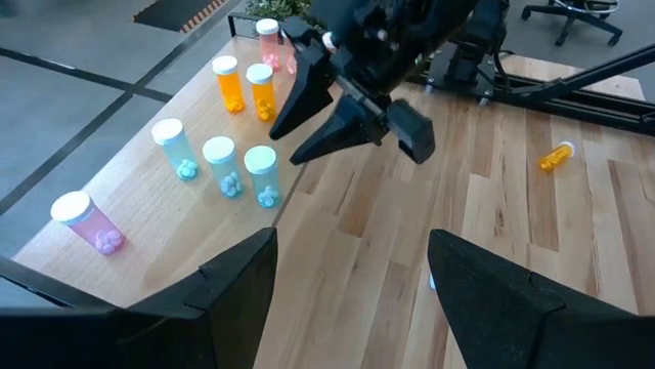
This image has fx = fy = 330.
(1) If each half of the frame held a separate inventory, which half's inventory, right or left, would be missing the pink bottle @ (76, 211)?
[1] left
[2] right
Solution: 2
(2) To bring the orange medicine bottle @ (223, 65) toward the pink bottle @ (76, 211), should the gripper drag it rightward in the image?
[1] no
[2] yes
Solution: 1
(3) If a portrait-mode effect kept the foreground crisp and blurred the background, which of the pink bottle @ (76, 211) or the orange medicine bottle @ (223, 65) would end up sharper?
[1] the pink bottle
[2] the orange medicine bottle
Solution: 1
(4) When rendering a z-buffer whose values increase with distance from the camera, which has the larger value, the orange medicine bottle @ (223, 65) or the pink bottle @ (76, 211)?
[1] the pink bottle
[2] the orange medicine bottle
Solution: 2
